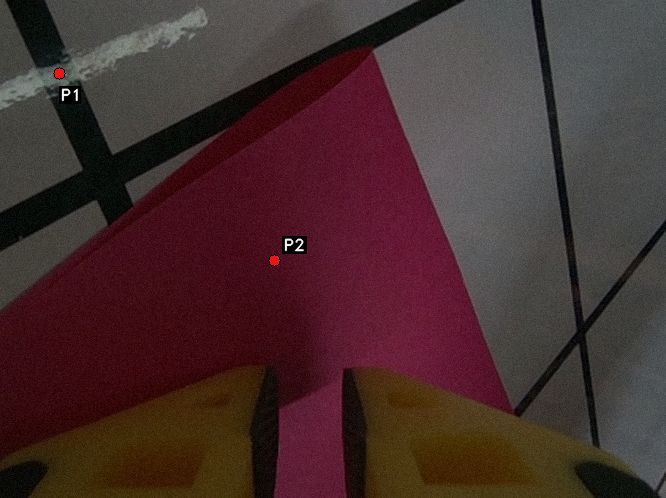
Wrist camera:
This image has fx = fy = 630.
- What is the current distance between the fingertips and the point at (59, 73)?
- 58 mm
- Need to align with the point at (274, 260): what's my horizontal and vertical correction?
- left 5 mm, up 21 mm
